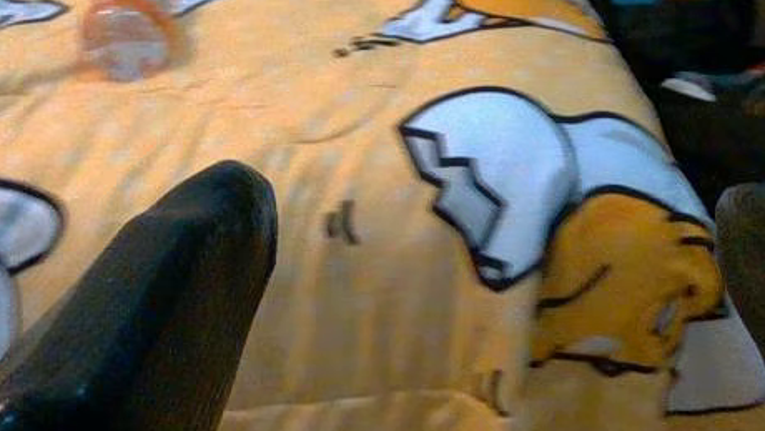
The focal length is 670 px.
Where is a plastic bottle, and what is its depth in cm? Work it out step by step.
Location: (128, 37)
Edges: (87, 10), (172, 10)
Size in pixels = 172 - 87 = 85 px
True size ~ 5.5 cm
Distance from the camera = focal length * true size / size in pixels = 670 * 5.5 / 85 = 43.4 cm
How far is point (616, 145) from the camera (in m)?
0.399
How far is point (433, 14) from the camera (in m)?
0.498
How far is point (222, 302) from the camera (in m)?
0.080
